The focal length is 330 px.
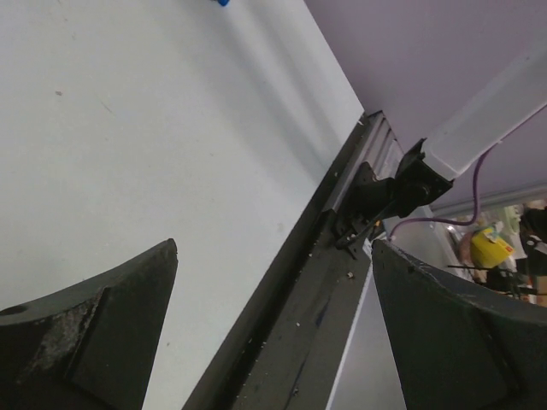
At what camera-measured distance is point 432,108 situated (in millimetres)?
714

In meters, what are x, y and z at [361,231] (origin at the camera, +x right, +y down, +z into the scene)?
(0.129, 0.036, 0.508)

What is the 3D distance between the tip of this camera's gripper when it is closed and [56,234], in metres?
0.172

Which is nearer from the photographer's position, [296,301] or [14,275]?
[14,275]

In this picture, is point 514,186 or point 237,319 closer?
point 237,319

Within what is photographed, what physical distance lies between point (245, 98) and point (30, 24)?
226 millimetres

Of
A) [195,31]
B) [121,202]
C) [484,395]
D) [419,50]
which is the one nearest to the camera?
[484,395]

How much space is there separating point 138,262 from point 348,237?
0.409 meters

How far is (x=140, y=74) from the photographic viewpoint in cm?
31.6

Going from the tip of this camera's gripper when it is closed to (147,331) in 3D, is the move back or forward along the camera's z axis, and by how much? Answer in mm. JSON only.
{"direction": "back", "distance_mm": 34}

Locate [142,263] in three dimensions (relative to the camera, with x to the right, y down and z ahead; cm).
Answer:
(-4.5, 1.9, 11.3)

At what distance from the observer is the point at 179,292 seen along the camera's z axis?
0.288m

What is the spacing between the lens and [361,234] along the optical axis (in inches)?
19.66

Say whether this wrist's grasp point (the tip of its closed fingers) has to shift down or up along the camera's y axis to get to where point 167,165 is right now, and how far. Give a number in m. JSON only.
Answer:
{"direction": "up", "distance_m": 0.057}

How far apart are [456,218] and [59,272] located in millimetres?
823

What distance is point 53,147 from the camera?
243mm

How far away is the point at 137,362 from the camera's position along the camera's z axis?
107 mm

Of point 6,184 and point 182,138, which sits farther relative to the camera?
point 182,138

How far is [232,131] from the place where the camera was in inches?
15.32

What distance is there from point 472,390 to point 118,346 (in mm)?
92

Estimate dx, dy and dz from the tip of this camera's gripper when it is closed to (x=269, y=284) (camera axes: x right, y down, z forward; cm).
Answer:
(-0.6, 6.9, 22.4)

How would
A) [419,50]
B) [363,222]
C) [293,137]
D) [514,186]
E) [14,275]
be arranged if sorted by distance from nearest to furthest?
[14,275] < [293,137] < [363,222] < [419,50] < [514,186]

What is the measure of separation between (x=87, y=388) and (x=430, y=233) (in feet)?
2.695

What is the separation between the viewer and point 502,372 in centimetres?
6.3

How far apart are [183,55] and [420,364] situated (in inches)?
14.52

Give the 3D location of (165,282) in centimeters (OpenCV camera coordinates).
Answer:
(-4.5, 3.0, 13.5)

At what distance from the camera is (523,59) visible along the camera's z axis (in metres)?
0.342
